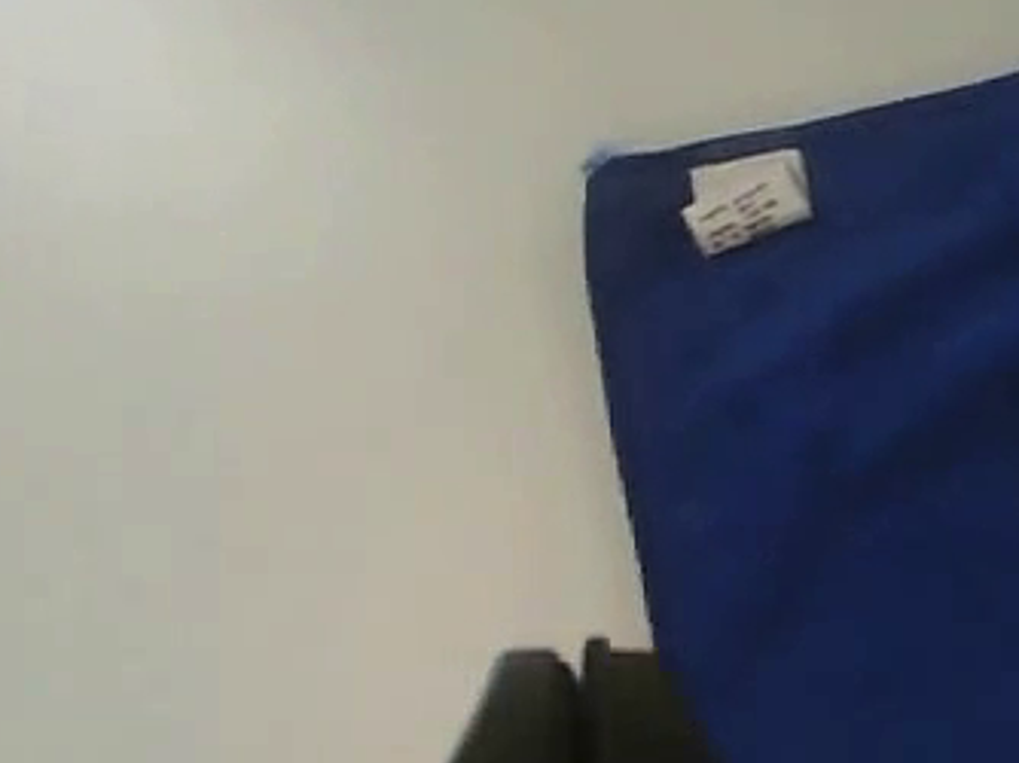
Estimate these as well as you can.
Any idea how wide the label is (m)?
0.019
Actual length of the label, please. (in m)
0.029
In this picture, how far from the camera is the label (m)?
0.335
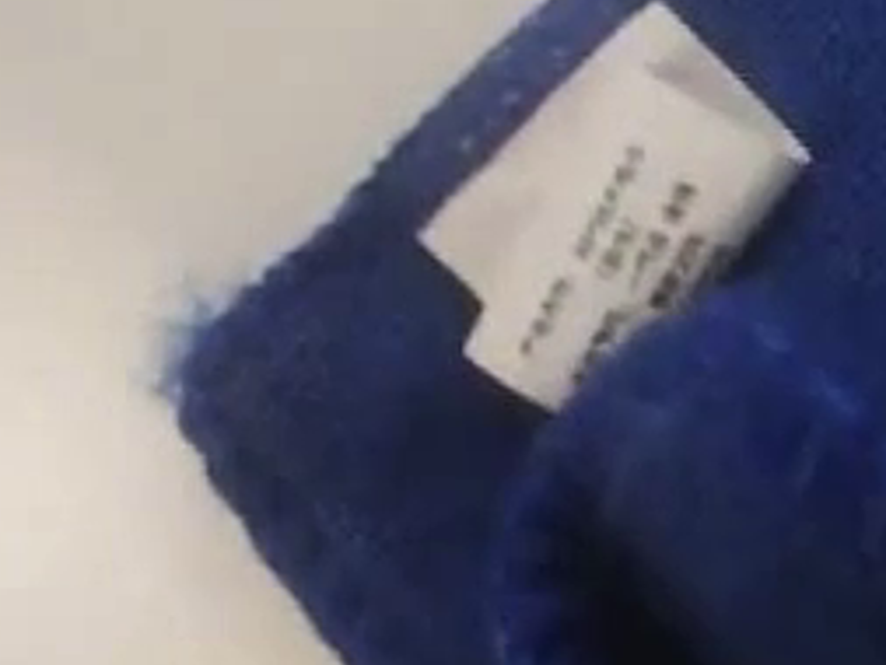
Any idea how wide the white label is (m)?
0.019
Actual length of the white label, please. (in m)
0.030
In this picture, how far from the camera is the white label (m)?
0.130
